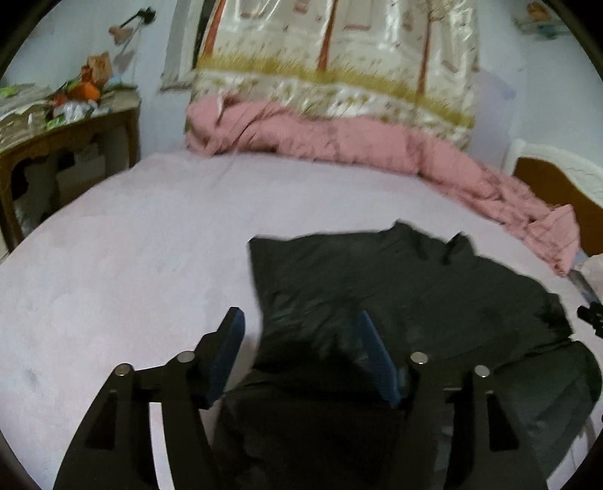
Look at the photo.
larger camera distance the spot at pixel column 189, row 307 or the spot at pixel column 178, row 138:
The spot at pixel column 178, row 138
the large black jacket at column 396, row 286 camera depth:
24.8 centimetres
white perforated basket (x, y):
No white perforated basket visible
